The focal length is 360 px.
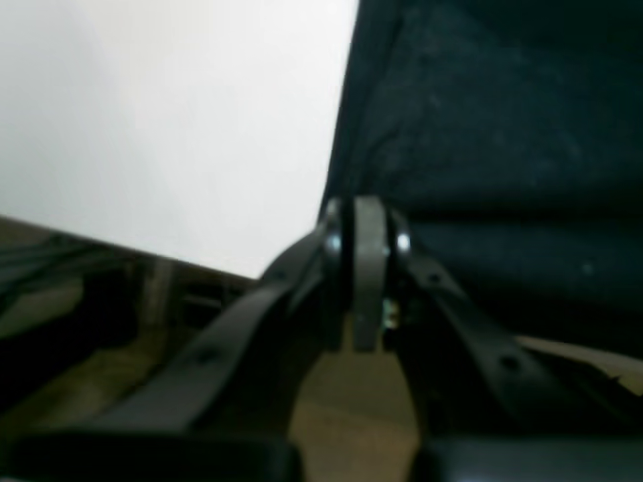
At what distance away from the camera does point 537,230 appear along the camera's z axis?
0.149m

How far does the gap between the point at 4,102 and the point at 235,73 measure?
11.5cm

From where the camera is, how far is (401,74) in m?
0.160

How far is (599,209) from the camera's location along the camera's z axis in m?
0.145

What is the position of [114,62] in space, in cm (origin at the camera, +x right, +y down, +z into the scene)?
(-9.5, -8.3, 17.8)

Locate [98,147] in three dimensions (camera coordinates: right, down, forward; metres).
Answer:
(-0.104, -0.044, 0.182)

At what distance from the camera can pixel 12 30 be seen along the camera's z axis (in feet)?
0.610

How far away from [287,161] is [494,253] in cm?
10.1

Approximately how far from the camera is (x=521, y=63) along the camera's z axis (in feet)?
0.493

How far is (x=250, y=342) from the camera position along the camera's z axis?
68 mm

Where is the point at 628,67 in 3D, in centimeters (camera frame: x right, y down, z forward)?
(13.2, -7.5, 14.3)

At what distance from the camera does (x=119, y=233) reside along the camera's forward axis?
18.3 centimetres

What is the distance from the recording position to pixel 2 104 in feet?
0.621

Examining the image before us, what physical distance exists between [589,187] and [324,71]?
126mm

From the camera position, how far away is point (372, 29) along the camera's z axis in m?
0.155

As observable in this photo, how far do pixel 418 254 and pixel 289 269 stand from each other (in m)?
0.035

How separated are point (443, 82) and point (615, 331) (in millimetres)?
134

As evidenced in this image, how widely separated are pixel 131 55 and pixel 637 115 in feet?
0.742
